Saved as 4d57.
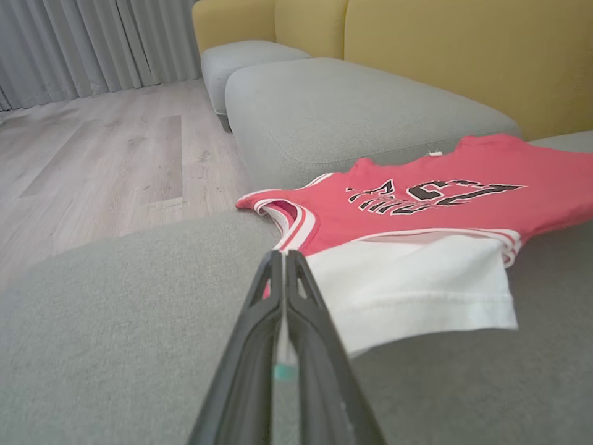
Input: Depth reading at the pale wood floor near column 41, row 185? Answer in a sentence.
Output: The camera is separated from the pale wood floor near column 41, row 185 by 133 cm.
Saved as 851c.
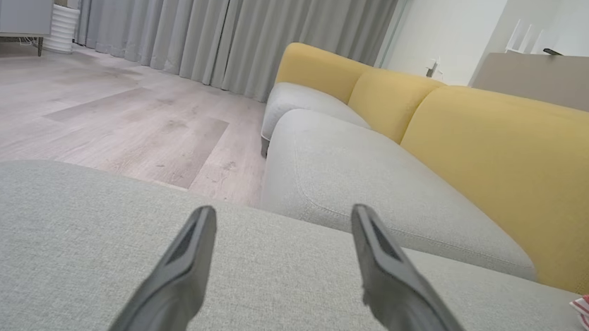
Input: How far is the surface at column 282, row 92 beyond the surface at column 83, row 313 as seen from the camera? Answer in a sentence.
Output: The offset in depth of the surface at column 282, row 92 relative to the surface at column 83, row 313 is 194 cm.
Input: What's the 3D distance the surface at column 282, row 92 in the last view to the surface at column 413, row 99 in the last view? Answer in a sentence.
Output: The estimated distance from the surface at column 413, row 99 in the last view to the surface at column 282, row 92 in the last view is 79 cm.
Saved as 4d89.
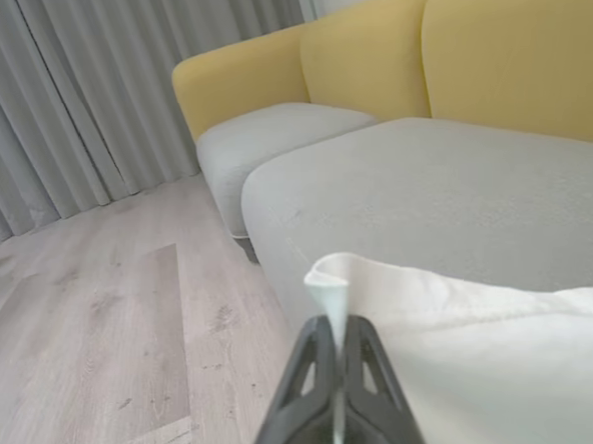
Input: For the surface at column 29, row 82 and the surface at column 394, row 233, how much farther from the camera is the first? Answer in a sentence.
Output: Along the optical axis, the surface at column 29, row 82 lies beyond the surface at column 394, row 233 by 242 cm.
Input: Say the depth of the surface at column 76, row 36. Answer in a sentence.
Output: The picture puts the surface at column 76, row 36 at a depth of 307 cm.
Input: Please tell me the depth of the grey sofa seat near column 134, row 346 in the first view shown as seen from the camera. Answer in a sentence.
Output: The camera sees the grey sofa seat near column 134, row 346 in the first view shown at a depth of 22 cm.
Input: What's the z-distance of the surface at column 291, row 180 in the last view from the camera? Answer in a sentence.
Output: The surface at column 291, row 180 in the last view lies at roughly 105 cm from the camera.
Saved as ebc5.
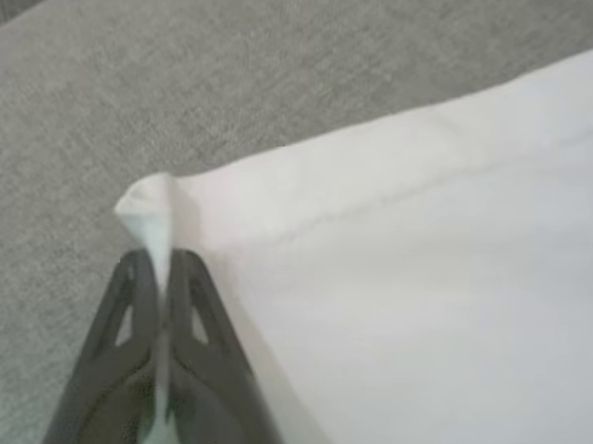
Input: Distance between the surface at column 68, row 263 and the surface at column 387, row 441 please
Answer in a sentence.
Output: The segment joining the surface at column 68, row 263 and the surface at column 387, row 441 has a length of 6 cm.
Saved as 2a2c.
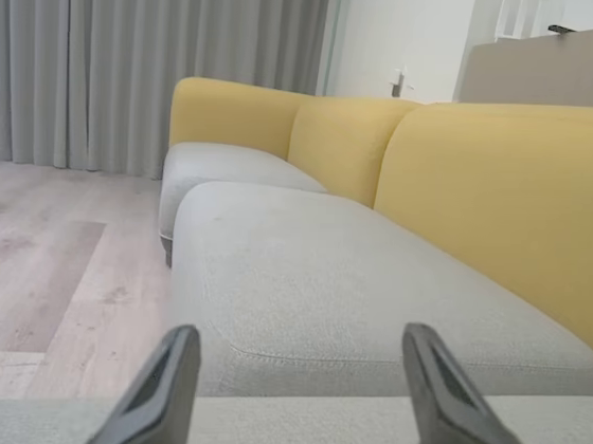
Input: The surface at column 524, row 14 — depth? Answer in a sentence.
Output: The distance between the lens and the surface at column 524, row 14 is 180 cm.
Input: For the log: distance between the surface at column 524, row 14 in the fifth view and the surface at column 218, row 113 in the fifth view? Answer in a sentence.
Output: The direct distance between the surface at column 524, row 14 in the fifth view and the surface at column 218, row 113 in the fifth view works out to 148 cm.
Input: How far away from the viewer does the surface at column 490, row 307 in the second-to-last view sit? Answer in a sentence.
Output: The z-distance from the camera to the surface at column 490, row 307 in the second-to-last view is 11 cm.
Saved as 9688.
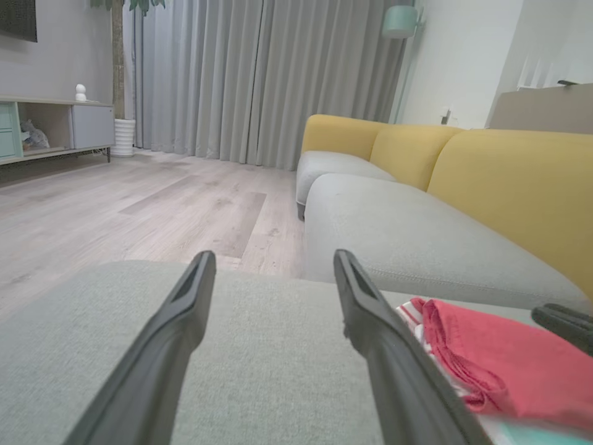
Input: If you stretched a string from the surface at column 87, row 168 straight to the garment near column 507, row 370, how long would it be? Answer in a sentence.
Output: The surface at column 87, row 168 and the garment near column 507, row 370 are 277 cm apart.
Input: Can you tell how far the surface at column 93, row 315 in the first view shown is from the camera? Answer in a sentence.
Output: The surface at column 93, row 315 in the first view shown sits 25 cm from the camera.
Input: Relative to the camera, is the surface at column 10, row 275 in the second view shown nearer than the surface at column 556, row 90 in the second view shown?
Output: yes
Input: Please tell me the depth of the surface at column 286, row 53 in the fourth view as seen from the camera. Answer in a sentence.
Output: The scene depth at the surface at column 286, row 53 in the fourth view is 14 cm.
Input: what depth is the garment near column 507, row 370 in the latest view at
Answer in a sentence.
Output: The estimated depth of the garment near column 507, row 370 in the latest view from the camera is 25 cm.
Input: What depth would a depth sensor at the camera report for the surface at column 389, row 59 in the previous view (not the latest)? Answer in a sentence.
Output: The range from the camera to the surface at column 389, row 59 in the previous view (not the latest) is 249 cm.
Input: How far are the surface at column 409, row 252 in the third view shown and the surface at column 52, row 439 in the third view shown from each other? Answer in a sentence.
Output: The distance from the surface at column 409, row 252 in the third view shown to the surface at column 52, row 439 in the third view shown is 93 cm.
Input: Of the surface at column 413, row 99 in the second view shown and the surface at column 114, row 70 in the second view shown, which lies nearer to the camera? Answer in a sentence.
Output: Of the two, the surface at column 413, row 99 in the second view shown and the surface at column 114, row 70 in the second view shown, the one nearest the camera is the surface at column 413, row 99 in the second view shown.
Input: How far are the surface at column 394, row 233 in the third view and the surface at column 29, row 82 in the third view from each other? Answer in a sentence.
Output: The segment joining the surface at column 394, row 233 in the third view and the surface at column 29, row 82 in the third view has a length of 305 cm.
